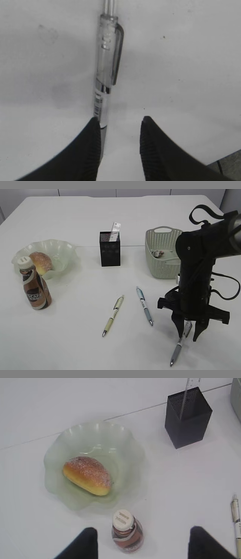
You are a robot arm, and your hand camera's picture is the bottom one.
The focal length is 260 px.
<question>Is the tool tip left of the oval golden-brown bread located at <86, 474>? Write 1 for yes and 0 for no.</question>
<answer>0</answer>
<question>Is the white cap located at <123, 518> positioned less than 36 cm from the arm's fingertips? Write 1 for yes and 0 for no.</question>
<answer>1</answer>
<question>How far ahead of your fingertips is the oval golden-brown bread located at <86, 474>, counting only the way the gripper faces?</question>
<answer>40 cm</answer>
